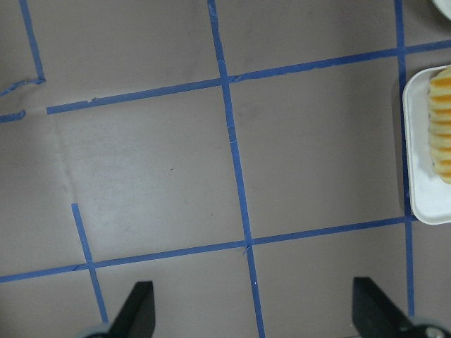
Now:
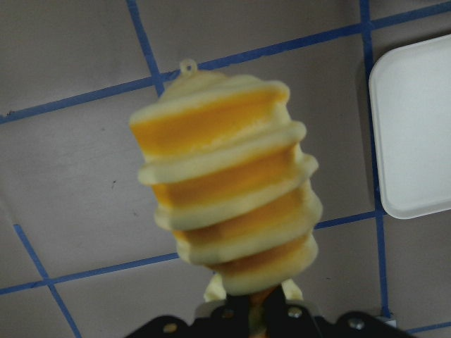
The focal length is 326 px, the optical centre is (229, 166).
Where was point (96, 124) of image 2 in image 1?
[165, 115]
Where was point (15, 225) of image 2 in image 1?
[73, 204]
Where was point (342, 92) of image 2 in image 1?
[379, 104]
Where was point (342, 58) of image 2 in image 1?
[381, 75]
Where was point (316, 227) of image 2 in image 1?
[349, 229]
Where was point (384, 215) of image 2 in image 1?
[413, 220]
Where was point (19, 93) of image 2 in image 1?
[105, 82]
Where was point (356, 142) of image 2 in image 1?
[389, 150]
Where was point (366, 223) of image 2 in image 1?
[395, 228]
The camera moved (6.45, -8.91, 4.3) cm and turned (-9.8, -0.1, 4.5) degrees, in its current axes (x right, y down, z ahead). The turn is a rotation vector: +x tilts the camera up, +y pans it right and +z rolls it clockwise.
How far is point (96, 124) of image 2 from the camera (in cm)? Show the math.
Match in image 1: (165, 115)
Lens distortion: small
With the camera's turn undone = (165, 115) rotated by (9.8, 0.1, -4.5) degrees = (157, 61)
Parallax in y = 61 − 124 = -63 px
Pixels from centre = 61 − 166 = -105 px
Depth = (focal length × move down − pixels from centre × move ahead) ÷ parallax = (326 × (-8.91) − (-105) × 4.3) ÷ (-63) = (-2904.66 − (-451.5)) ÷ (-63) = -2453.16 ÷ (-63) = 38.9 cm
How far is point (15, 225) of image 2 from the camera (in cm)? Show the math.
Match in image 1: (73, 204)
Lens distortion: small
With the camera's turn undone = (73, 204) rotated by (9.8, 0.1, -4.5) degrees = (76, 160)
Parallax in y = 160 − 225 = -65 px
Pixels from centre = 160 − 166 = -6 px
Depth = (focal length × move down − pixels from centre × move ahead) ÷ parallax = (326 × (-8.91) − (-6) × 4.3) ÷ (-65) = (-2904.66 − (-25.8)) ÷ (-65) = -2878.86 ÷ (-65) = 44.3 cm
